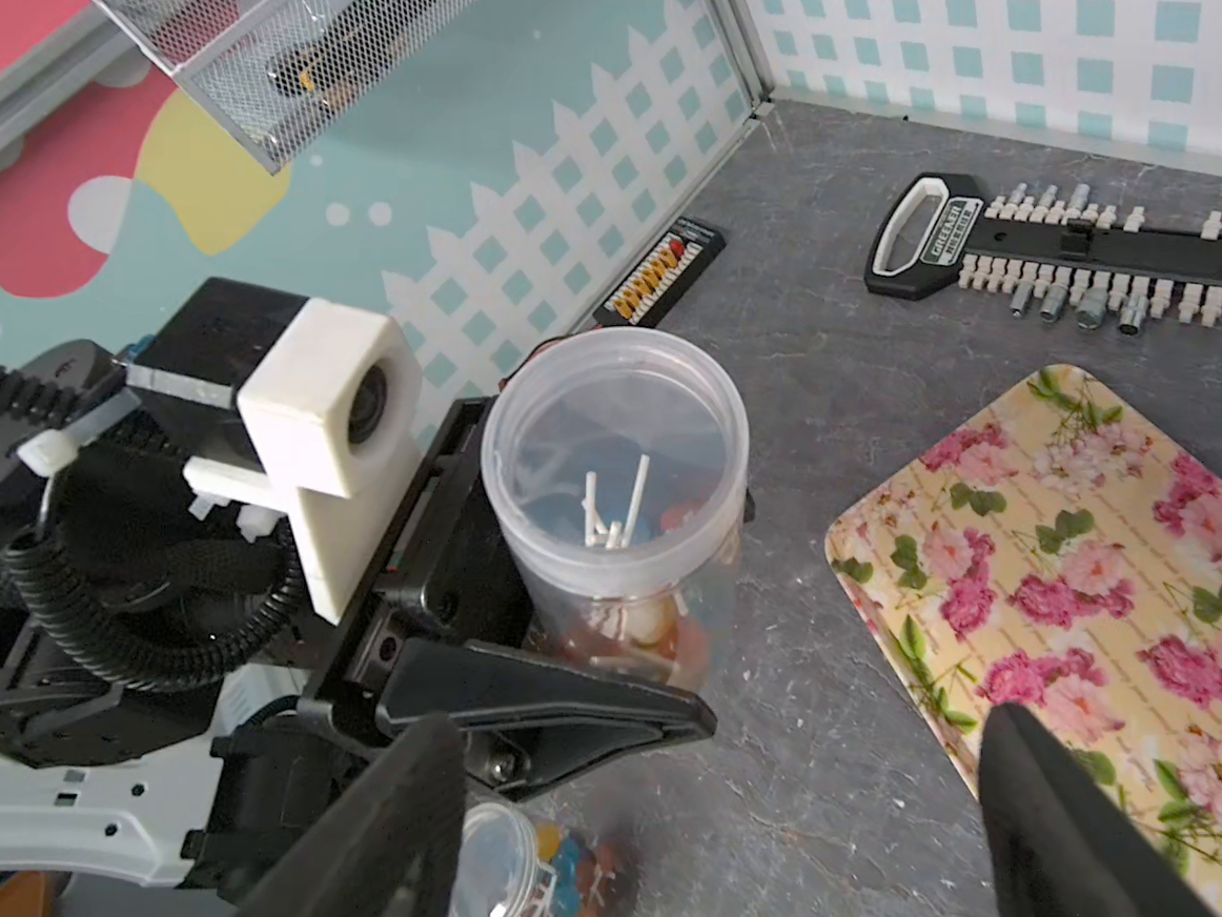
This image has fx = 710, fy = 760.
<question>The gripper's maximum opening is 9 centimeters. Is the translucent lid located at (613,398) too wide to go between the fingers? Answer yes or no.</question>
<answer>No</answer>
<question>So in this shot, is the translucent lid right or left of the floral tray located at (1055,568)?</question>
<answer>left</answer>
<question>If the robot picked up the floral tray located at (1055,568) and carried it over to the translucent lid, would it move up or down in the image?</question>
<answer>up</answer>
<question>to bring the translucent lid to the floral tray located at (1055,568), closer to camera or farther from camera?</question>
<answer>farther</answer>
